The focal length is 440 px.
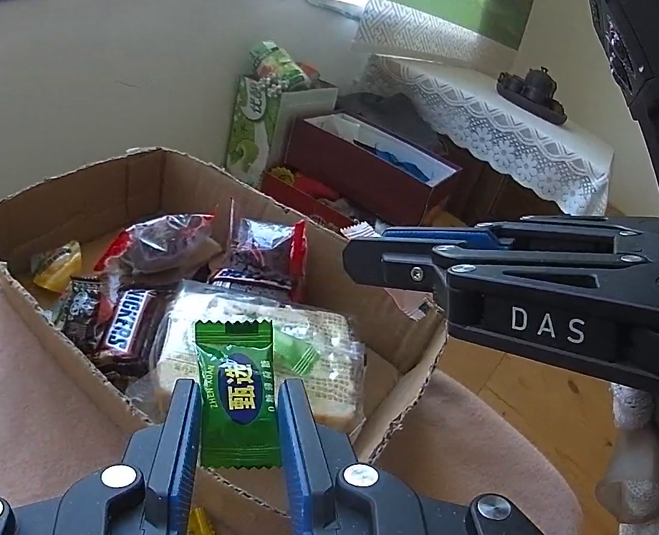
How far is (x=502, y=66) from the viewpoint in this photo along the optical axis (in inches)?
72.65

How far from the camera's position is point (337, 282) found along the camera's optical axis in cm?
29.8

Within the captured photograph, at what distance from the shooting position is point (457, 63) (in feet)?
4.811

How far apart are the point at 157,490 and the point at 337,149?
31.14 inches

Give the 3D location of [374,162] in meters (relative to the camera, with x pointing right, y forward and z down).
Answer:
(0.086, 0.781, -0.187)

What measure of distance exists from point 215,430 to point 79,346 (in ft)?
0.468

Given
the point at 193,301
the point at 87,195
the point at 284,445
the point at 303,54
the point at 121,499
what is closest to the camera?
the point at 121,499

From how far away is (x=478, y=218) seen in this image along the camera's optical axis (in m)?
1.422

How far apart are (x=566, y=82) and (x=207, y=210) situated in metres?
2.172

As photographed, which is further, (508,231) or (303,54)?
(303,54)

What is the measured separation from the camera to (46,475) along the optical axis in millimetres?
169

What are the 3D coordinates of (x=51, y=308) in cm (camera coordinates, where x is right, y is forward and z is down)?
(-17.8, 24.4, 2.6)

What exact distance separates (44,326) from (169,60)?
2.128 ft

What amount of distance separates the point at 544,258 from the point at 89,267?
288 mm

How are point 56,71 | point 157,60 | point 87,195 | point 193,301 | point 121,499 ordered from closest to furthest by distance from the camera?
1. point 121,499
2. point 193,301
3. point 87,195
4. point 56,71
5. point 157,60

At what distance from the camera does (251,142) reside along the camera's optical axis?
0.876 meters

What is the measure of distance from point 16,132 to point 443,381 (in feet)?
2.148

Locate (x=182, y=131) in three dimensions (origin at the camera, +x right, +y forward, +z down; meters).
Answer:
(-0.277, 0.795, -0.268)

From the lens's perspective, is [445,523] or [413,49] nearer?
[445,523]

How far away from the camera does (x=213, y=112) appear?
2.728ft

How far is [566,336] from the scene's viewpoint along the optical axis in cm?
9.0

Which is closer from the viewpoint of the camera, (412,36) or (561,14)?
(412,36)

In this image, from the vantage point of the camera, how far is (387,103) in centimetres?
109.2
